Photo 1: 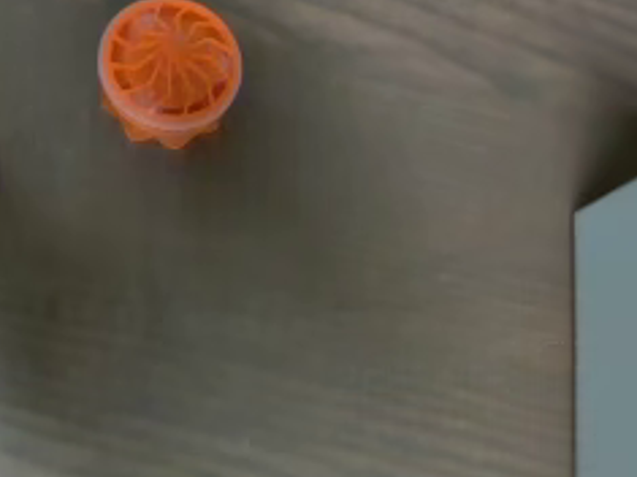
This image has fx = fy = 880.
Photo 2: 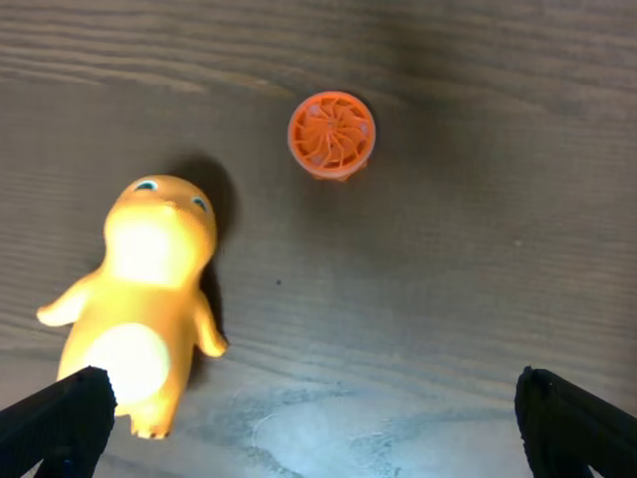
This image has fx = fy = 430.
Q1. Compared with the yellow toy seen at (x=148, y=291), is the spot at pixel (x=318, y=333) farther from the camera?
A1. Yes.

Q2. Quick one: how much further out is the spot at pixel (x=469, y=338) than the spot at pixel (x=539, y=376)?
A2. 17.3 cm.

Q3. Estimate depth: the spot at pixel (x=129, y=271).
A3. 22.3 cm.

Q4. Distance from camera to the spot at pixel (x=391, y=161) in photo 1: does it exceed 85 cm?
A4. No.

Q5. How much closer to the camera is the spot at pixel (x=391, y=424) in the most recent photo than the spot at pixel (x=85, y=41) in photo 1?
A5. 7.9 cm.

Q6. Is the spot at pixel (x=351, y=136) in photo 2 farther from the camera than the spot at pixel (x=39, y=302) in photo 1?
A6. No.

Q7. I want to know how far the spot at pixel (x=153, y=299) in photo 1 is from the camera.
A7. 31.6 cm.

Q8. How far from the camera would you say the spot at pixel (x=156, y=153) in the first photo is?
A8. 33.2 cm.

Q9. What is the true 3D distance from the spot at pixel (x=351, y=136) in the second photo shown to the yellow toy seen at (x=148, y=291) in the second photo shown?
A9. 14.3 cm.

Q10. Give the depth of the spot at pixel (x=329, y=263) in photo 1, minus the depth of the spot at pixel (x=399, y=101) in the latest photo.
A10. 6.3 cm.

